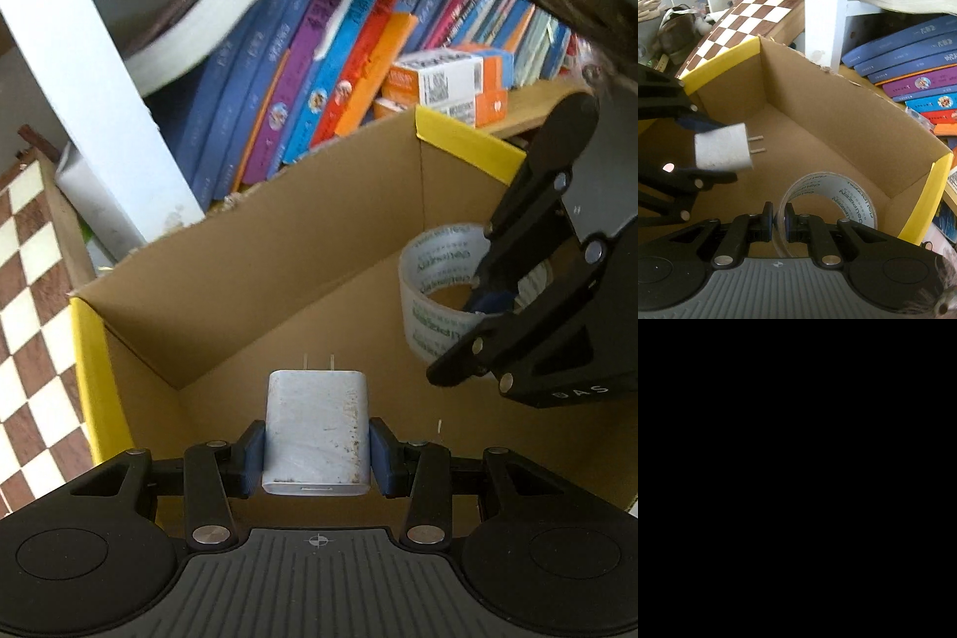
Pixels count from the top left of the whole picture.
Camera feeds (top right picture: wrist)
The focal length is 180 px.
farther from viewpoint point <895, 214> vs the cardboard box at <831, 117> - The cardboard box at <831, 117>.
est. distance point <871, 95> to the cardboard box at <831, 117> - 0.063 metres.
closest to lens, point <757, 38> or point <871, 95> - Point <871, 95>.
